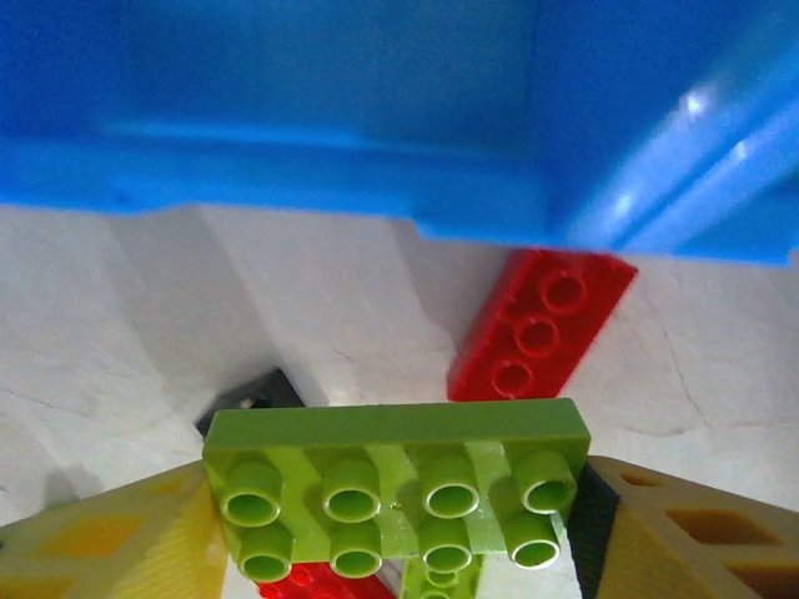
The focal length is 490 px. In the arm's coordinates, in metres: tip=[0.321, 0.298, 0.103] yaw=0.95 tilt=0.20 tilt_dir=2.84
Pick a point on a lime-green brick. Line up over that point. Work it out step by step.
Lime-green brick: at (393, 437)
Going straight down, the gripper lands at: (401, 486)
Offset right in the picture ~ -0.001 m
Offset up in the picture ~ 0.015 m
Picture right, in the arm's axes = (cos(yaw), sin(yaw)) = (cos(0.95), sin(0.95)) = (0.582, 0.813)
Picture up, in the arm's axes = (-sin(yaw), cos(yaw)) = (-0.813, 0.582)
Move = offset right * picture right + offset up * picture up = -0.001 * (0.582, 0.813) + 0.015 * (-0.813, 0.582) = (-0.013, 0.008) m
Goal = tip + move = (0.321, 0.298) + (-0.013, 0.008) = (0.308, 0.306) m
Length of the move = sqrt((-0.013)**2 + 0.008**2) = 0.015 m
Lined up already (within 0.02 m)? 0.015 < 0.02, so yes
